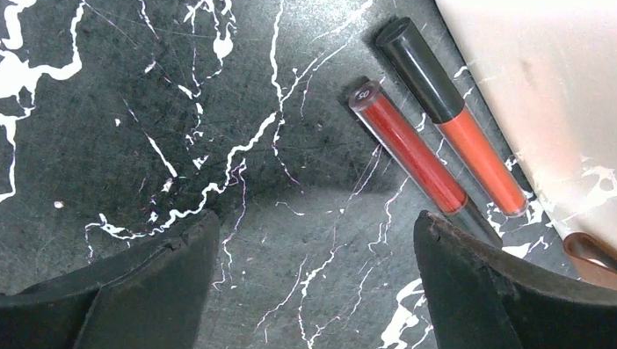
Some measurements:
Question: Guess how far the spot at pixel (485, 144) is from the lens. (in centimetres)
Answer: 14.6

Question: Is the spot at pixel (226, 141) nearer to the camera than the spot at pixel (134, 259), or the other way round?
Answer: spot at pixel (134, 259)

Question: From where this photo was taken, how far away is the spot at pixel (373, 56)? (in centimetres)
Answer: 13.2

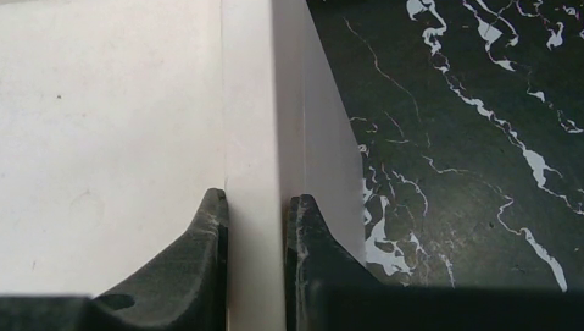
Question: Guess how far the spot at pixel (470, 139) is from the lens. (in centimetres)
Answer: 39.2

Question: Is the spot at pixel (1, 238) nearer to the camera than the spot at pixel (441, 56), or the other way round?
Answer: spot at pixel (1, 238)

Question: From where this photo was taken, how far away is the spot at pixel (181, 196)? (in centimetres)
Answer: 17.6

